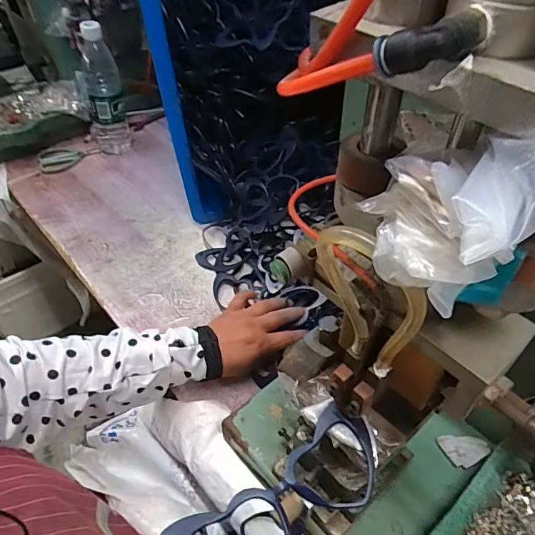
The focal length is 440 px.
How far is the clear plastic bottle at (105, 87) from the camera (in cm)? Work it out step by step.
Edges: (89, 19), (115, 154)
Actual size ≈ 24.8 cm
Size in the image = √((115 - 89)² + (154 - 19)²) = 137 px
Depth = focal length × actual size / size in the image = 440 × 24.8 / 137 = 79.6 cm
